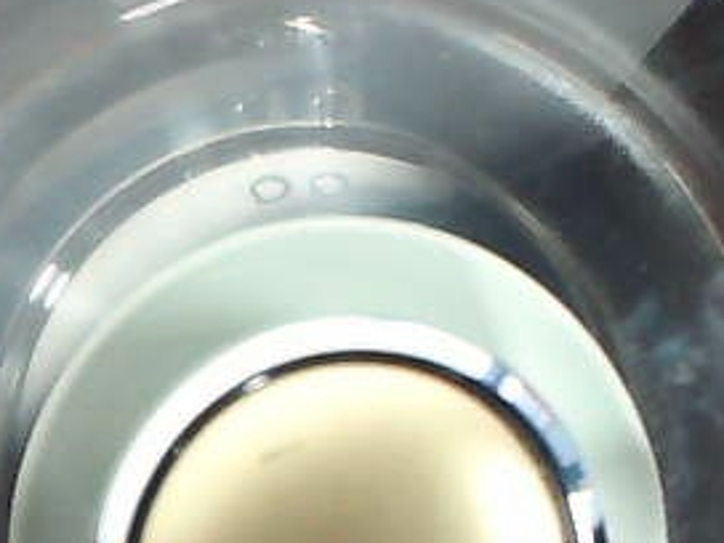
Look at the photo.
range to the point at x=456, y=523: 4.2 inches
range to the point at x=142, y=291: 5.0 inches
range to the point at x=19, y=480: 5.1 inches
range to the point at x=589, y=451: 5.1 inches
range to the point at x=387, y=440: 4.2 inches
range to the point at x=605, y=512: 4.9 inches
